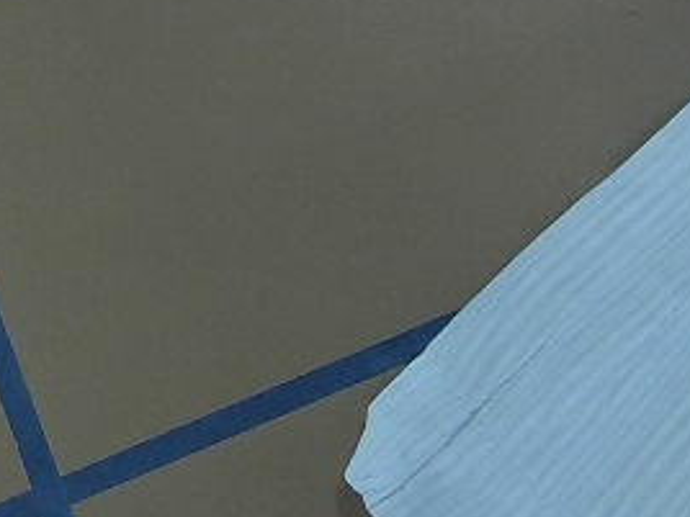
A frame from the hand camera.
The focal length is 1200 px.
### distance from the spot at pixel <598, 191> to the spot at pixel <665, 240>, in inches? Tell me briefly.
Looks like 1 inch.

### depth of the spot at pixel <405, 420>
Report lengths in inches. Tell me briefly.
16 inches, roughly.

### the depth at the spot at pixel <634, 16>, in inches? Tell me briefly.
About 18 inches.

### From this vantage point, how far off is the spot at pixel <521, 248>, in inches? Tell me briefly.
I'd say 17 inches.

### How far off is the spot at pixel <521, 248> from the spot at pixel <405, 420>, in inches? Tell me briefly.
Around 3 inches.

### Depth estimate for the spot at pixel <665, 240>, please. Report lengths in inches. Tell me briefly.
17 inches.

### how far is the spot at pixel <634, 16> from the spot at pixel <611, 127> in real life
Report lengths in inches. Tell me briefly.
Approximately 2 inches.

